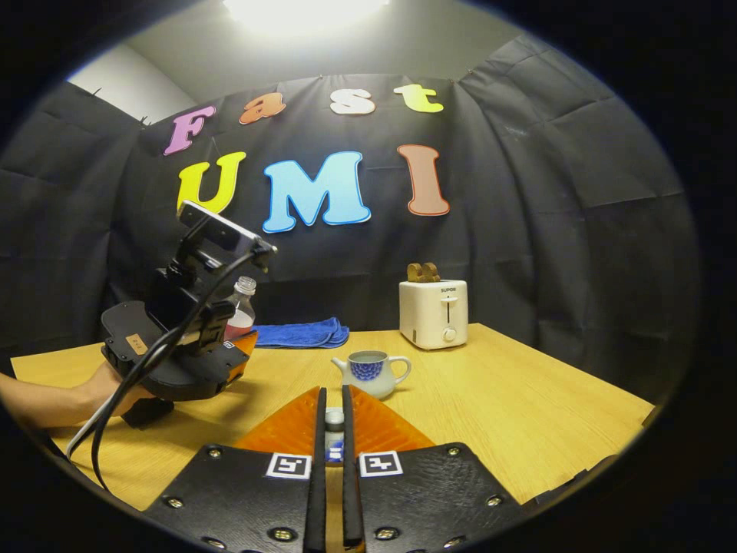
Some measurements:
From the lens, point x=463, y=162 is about 801 millimetres away.
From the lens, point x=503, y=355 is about 427 millimetres away.
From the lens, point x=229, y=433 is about 194 millimetres away.
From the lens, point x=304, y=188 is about 743 millimetres away.
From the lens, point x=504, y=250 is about 740 millimetres away.
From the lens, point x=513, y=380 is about 311 millimetres away.
